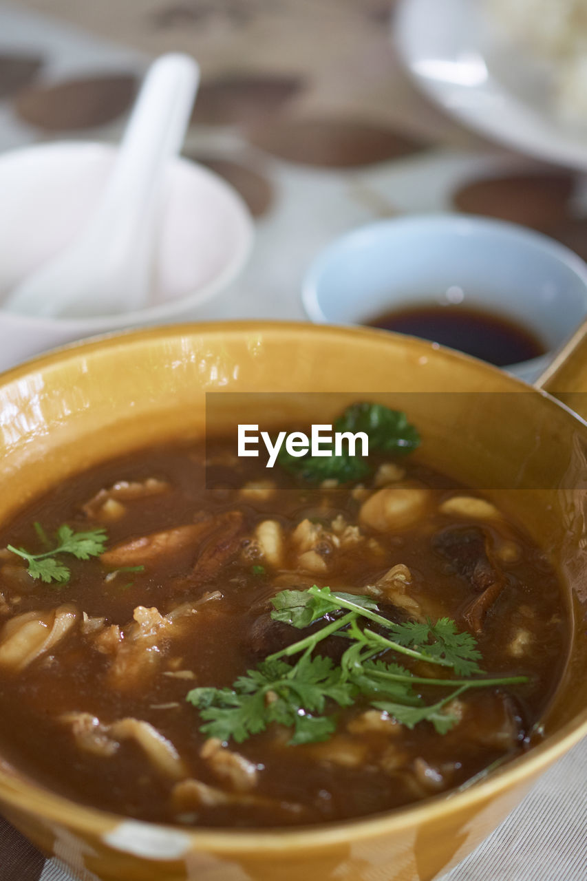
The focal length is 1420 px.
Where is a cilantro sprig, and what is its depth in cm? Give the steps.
Pixel: (348, 677)
Edge pixels: (187, 696), (525, 677)
Apparent span = √((525 − 187)² + (696 − 677)²) = 339 px
True span ≈ 8.3 cm
Distance = focal length × true span / apparent span = 1420 × 8.3 / 339 = 34.8 cm
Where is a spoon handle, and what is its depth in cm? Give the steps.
Pixel: (144, 169)
Edge pixels: (126, 307), (177, 55)
Apparent span = √((177 − 126)² + (307 − 55)²) = 257 px
True span ≈ 9.6 cm
Distance = focal length × true span / apparent span = 1420 × 9.6 / 257 = 53.0 cm
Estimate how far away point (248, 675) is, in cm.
35.1
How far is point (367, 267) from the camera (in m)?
0.53
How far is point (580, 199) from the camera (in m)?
0.61
